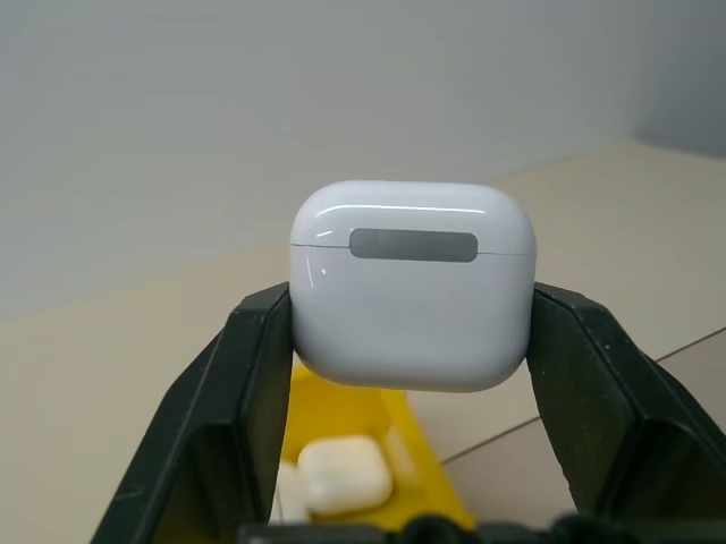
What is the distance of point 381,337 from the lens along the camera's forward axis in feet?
0.288

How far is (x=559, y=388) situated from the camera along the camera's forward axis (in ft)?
0.260

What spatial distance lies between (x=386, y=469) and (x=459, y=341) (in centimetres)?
18.3

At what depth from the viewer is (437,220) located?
0.086 metres

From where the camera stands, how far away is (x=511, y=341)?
8.6 centimetres

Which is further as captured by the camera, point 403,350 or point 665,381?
point 403,350

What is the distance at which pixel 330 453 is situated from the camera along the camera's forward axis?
253 millimetres

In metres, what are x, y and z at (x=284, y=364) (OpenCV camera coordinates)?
(-0.015, 0.018, 0.087)

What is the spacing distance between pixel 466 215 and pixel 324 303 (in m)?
0.032

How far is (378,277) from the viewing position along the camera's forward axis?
87mm

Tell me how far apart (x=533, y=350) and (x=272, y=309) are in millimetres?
53

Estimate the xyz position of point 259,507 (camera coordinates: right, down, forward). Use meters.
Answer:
(-0.016, 0.035, 0.067)

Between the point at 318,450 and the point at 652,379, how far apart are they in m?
0.222

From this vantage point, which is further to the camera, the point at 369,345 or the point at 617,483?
the point at 369,345

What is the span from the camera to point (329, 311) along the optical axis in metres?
0.089

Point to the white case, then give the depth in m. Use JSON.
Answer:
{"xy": [413, 283], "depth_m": 0.087}

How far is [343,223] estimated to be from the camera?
88mm
